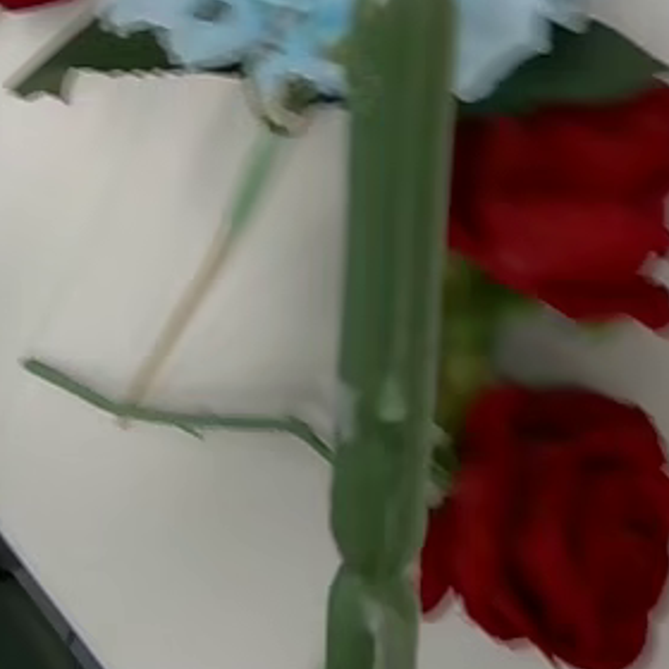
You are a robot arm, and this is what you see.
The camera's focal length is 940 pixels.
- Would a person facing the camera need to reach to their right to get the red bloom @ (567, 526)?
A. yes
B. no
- B
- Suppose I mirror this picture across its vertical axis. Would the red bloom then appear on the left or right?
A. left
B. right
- A
